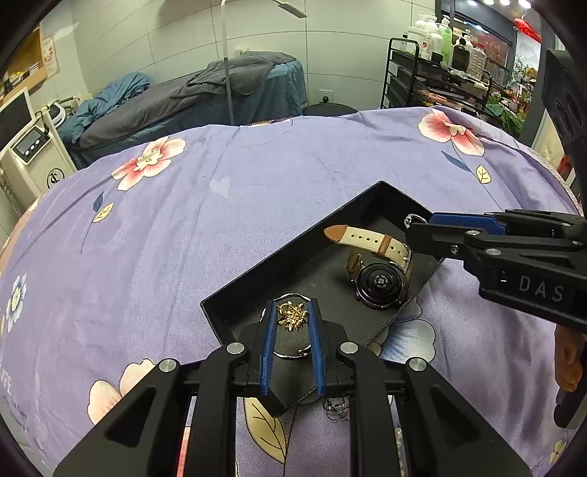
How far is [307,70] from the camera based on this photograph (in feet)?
3.451

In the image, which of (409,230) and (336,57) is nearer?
(409,230)

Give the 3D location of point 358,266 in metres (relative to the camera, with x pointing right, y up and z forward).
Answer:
(0.054, -0.016, 0.181)

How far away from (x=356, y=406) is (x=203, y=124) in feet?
3.123

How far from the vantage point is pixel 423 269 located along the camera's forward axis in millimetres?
187

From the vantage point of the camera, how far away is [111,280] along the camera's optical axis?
0.653 ft

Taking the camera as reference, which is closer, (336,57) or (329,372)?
(329,372)

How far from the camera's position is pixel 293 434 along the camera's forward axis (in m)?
0.119

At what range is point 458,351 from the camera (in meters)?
0.134

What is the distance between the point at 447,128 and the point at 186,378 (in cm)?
48.6

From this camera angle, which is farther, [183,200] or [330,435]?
[183,200]

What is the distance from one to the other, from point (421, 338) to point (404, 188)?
17.9 centimetres

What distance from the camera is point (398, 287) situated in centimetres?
17.2

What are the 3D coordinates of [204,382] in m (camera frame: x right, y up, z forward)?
(-0.028, -0.044, 0.059)

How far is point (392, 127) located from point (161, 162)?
42.2cm

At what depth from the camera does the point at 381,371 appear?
0.064m

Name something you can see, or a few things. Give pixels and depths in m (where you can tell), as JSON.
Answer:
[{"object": "small silver ring", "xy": [336, 406]}, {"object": "thin silver bangle", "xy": [292, 354]}, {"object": "shallow black rectangular tray", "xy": [257, 273], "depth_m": 0.166}, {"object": "brooch", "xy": [292, 316], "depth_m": 0.166}]

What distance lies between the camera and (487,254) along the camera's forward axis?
0.206 ft
